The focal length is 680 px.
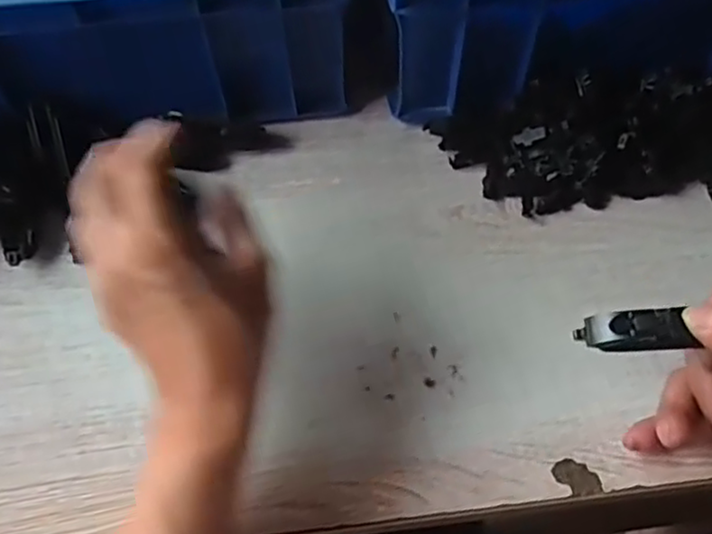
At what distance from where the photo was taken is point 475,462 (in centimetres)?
38.3

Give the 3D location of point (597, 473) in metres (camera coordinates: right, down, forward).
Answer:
(0.136, 0.116, 0.375)

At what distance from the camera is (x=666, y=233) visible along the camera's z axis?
45.7 cm

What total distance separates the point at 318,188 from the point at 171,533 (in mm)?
260

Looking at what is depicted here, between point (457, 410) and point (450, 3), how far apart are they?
24.9 cm

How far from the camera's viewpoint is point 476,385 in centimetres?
40.7

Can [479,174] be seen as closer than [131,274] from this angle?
No

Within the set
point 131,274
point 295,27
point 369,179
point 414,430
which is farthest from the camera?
point 369,179

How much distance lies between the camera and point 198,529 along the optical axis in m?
0.303

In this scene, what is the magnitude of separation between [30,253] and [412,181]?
26.3 cm

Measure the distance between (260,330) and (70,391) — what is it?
0.148 metres

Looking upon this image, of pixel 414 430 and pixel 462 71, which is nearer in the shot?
pixel 414 430

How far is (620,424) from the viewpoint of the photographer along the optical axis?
15.34 inches

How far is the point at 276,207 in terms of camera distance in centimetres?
46.9

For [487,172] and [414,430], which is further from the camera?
[487,172]

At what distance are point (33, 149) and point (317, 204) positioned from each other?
0.646 ft

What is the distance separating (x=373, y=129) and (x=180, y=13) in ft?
0.528

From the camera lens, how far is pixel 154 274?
31.7 centimetres

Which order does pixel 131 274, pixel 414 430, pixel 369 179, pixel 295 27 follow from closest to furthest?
1. pixel 131 274
2. pixel 414 430
3. pixel 295 27
4. pixel 369 179

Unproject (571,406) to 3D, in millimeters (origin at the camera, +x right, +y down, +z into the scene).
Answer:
(129, 83, 400)

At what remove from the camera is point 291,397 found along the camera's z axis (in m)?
0.396

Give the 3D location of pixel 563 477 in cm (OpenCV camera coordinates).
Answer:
(11.7, 11.9, 37.7)

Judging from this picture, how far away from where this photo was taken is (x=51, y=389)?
1.350 feet
